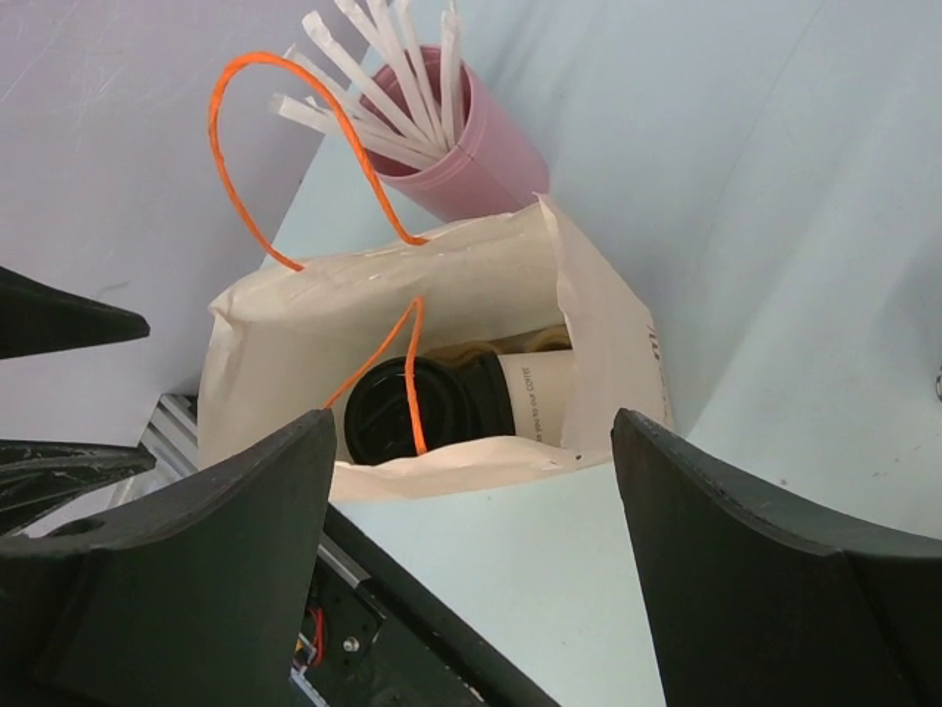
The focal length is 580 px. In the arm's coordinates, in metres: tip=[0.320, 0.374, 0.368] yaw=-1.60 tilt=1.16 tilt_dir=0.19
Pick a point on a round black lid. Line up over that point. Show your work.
Round black lid: pixel (377, 423)
Spot straight below the gripper: (571, 442)
Offset right in the image ≈ -0.163 m
Offset up in the image ≈ 0.023 m
Image right, in the arm's axes = (cos(yaw), sin(yaw)) = (cos(-1.60), sin(-1.60)) = (-0.029, -1.000)
Image up, in the arm's axes = (-sin(yaw), cos(yaw)) = (1.000, -0.029)
Move = offset right * image right + offset up * image up = -0.163 * (-0.029, -1.000) + 0.023 * (1.000, -0.029) = (0.028, 0.162) m
Goal = tip + move = (0.320, 0.374) + (0.028, 0.162) = (0.348, 0.536) m
Length of the move = sqrt(0.028^2 + 0.162^2) = 0.164 m
Lined up to begin with (within 0.02 m)? 0.164 >= 0.02, so no
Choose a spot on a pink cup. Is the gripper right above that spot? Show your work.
Pink cup: pixel (492, 173)
Spot straight below the gripper: (571, 442)
Offset right in the image ≈ -0.102 m
Offset up in the image ≈ 0.216 m
Image right, in the arm's axes = (cos(yaw), sin(yaw)) = (cos(-1.60), sin(-1.60)) = (-0.029, -1.000)
Image up, in the arm's axes = (-sin(yaw), cos(yaw)) = (1.000, -0.029)
Move = offset right * image right + offset up * image up = -0.102 * (-0.029, -1.000) + 0.216 * (1.000, -0.029) = (0.219, 0.096) m
Goal = tip + move = (0.320, 0.374) + (0.219, 0.096) = (0.539, 0.470) m
Length of the move = sqrt(0.219^2 + 0.096^2) = 0.239 m
Lined up (within 0.02 m)? 0.239 >= 0.02, so no
